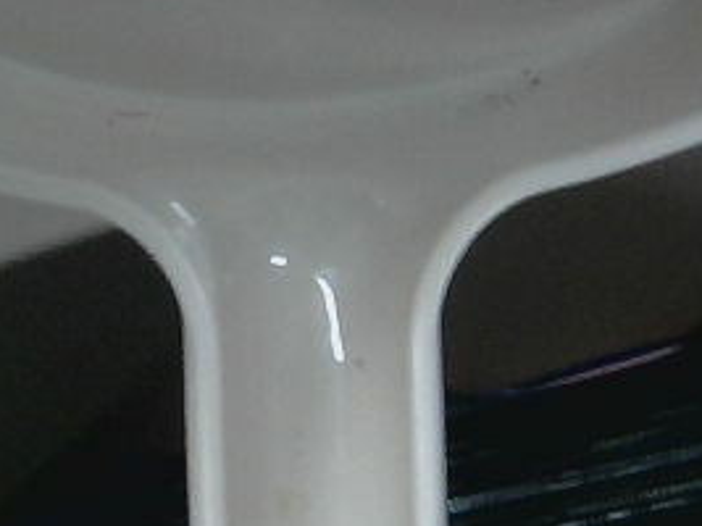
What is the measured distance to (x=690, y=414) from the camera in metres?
0.314

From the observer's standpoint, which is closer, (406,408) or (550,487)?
(406,408)

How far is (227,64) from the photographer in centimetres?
19.9

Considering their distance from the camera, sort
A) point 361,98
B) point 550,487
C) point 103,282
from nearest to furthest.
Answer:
point 361,98 → point 550,487 → point 103,282

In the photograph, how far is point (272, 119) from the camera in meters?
0.195

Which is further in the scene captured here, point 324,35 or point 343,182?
point 324,35

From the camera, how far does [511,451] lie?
1.039 ft

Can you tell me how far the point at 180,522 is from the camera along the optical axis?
31.8 cm

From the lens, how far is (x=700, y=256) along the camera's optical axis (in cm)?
34.4

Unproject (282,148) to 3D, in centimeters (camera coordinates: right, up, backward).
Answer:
(-1.0, 1.7, -18.4)

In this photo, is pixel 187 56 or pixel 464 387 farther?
pixel 464 387

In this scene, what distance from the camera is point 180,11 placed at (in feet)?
0.654

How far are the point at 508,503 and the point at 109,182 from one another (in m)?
0.183

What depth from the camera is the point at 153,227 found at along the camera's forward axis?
140mm

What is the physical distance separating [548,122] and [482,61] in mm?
29

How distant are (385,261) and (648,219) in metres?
0.207

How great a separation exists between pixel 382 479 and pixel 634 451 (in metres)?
0.179

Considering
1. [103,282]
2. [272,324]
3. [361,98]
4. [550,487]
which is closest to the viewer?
[272,324]

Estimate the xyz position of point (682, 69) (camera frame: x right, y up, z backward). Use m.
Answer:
(0.048, 0.028, -0.184)

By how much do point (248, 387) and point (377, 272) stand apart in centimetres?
2.1

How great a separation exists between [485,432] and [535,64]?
5.89 inches

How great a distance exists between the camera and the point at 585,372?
0.348 metres

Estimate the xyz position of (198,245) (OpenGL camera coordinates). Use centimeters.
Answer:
(-1.8, 0.2, -14.1)
